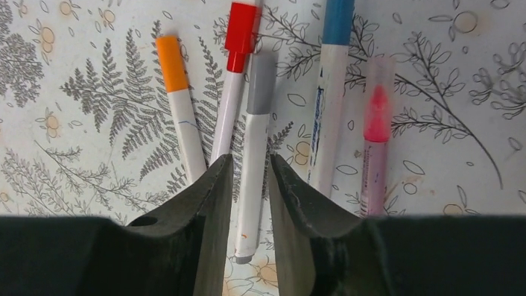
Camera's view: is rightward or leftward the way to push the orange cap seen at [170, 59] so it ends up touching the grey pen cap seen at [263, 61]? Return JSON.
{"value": "rightward"}

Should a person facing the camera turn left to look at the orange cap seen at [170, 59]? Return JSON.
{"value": "no"}

